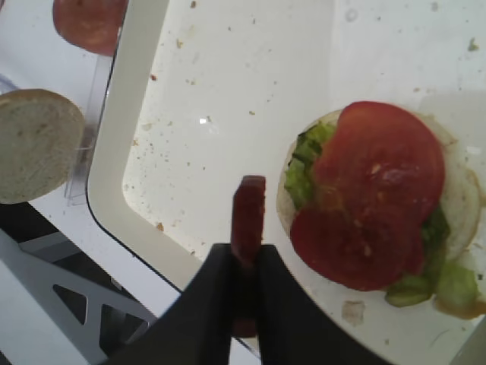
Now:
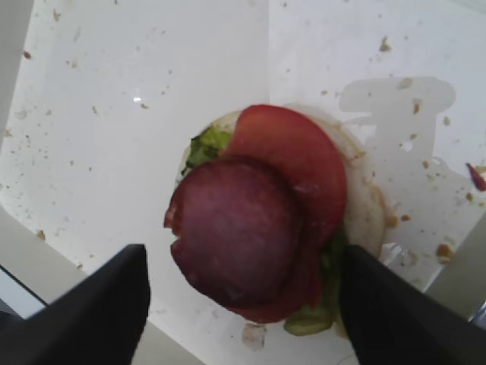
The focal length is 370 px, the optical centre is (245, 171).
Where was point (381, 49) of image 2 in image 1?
[469, 49]
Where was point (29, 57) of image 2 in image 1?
[155, 79]
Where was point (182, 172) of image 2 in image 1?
[289, 164]
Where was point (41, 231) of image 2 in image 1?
[160, 223]
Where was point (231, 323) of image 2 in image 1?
[330, 301]
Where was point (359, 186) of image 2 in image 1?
[455, 169]
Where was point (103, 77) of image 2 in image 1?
[216, 91]
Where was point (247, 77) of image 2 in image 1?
[343, 82]
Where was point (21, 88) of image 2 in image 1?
[147, 105]
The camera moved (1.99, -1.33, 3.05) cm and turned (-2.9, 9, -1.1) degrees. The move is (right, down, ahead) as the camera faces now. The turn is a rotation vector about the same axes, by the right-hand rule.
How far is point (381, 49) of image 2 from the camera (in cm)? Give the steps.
Match in image 1: (469, 49)
Lens distortion: small
With the camera's turn undone = (469, 49) rotated by (2.9, -9, 1.1) degrees = (401, 42)
Shift in x = 401 - 381 = 20 px
Pixels from centre = 401 - 245 = 156 px
Depth = (focal length * move right - pixels from centre * move ahead) / shift = (370 * 1.99 - 156 * 3.05) / 20 = (736.3 - 475.8) / 20 = 260.5 / 20 = 13.0 cm
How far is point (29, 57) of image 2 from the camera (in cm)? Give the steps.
Match in image 1: (155, 79)
Lens distortion: small
With the camera's turn undone = (155, 79) rotated by (2.9, -9, 1.1) degrees = (91, 51)
Shift in x = 91 - 29 = 62 px
Pixels from centre = 91 - 245 = -154 px
Depth = (focal length * move right - pixels from centre * move ahead) / shift = (370 * 1.99 - (-154) * 3.05) / 62 = (736.3 - (-469.7)) / 62 = 1206 / 62 = 19.5 cm
